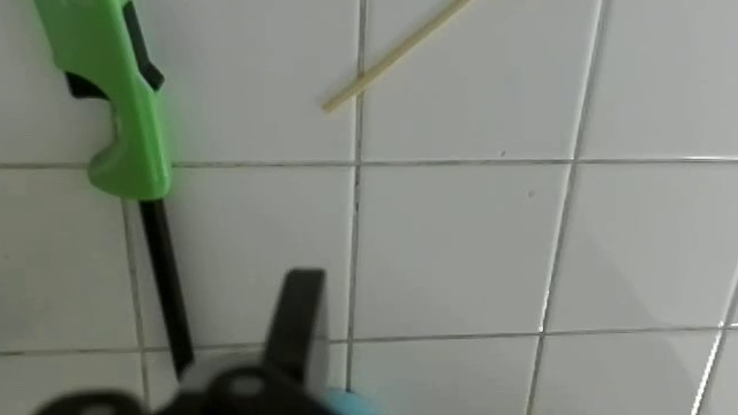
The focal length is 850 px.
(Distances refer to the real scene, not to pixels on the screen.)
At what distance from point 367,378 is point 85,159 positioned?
0.20 metres

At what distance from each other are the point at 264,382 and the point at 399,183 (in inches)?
12.35

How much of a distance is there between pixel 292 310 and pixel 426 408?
1.263 feet

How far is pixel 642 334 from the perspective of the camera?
0.50 m

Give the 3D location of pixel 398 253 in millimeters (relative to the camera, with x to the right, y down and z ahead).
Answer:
(16, 24, 449)

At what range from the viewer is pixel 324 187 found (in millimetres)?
425

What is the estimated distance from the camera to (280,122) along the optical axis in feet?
1.33

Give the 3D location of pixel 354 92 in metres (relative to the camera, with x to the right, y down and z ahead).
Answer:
(-0.007, -0.054, 0.400)

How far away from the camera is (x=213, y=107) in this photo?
39.8cm

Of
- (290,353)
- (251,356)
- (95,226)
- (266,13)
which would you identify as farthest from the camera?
(251,356)

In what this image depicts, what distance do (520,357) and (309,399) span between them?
1.307 ft

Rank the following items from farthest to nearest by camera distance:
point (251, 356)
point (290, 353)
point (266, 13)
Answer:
point (251, 356) → point (266, 13) → point (290, 353)

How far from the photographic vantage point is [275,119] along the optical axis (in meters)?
0.40

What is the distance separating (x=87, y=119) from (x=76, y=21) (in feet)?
0.19

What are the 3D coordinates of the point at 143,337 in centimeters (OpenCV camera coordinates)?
(-12.1, 7.0, 45.9)

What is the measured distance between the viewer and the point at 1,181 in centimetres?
40.7

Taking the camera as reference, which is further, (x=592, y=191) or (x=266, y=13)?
(x=592, y=191)

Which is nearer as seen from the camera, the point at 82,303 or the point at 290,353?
the point at 290,353

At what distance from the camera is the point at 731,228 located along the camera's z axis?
0.46m

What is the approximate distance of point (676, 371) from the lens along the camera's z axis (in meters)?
0.52

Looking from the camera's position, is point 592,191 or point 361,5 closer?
point 361,5

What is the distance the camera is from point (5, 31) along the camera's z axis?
1.219 ft
